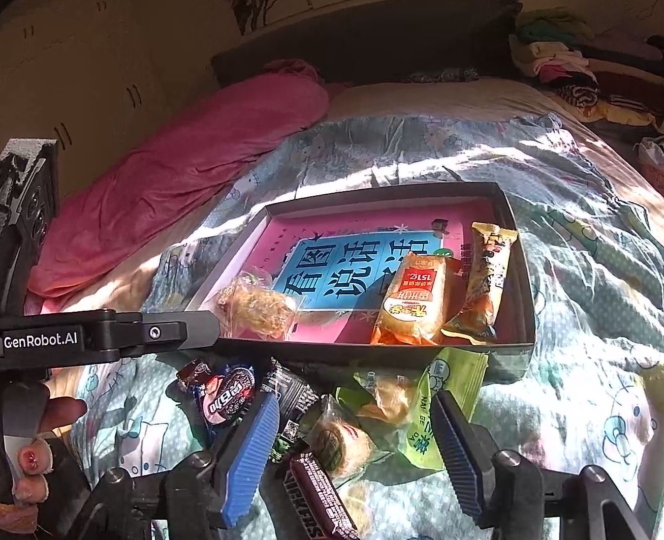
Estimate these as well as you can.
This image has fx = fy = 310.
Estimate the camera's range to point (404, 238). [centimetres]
Approx. 31.8 cm.
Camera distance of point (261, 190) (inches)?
Approx. 22.6 in.
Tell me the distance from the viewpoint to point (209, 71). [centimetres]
Approx. 199.4 cm.
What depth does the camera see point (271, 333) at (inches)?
Approx. 9.6 in.
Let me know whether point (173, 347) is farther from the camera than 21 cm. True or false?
False.
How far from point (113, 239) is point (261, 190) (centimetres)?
Approx. 36.1 cm.
